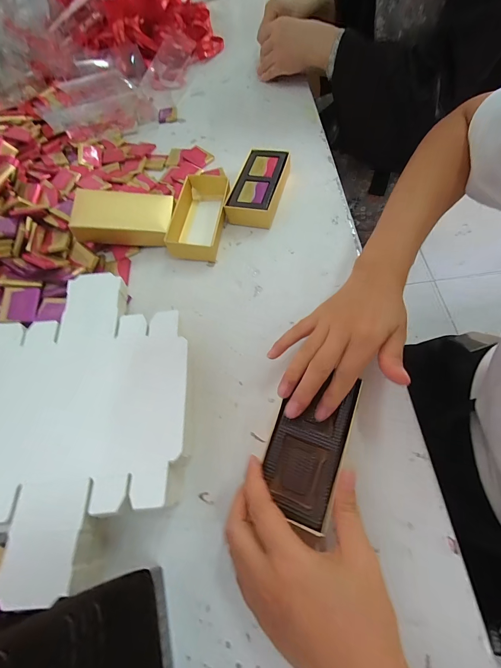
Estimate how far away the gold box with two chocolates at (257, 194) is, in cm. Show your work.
Opposite edges: (270, 150), (244, 226)
Actual size ~ 10.6 cm
Size in pixels = sqrt((270 - 244)**2 + (226 - 150)**2) = 80 px
Focal length ~ 310 px
Distance from the camera = focal length * actual size / size in pixels = 310 * 10.6 / 80 = 41.1 cm
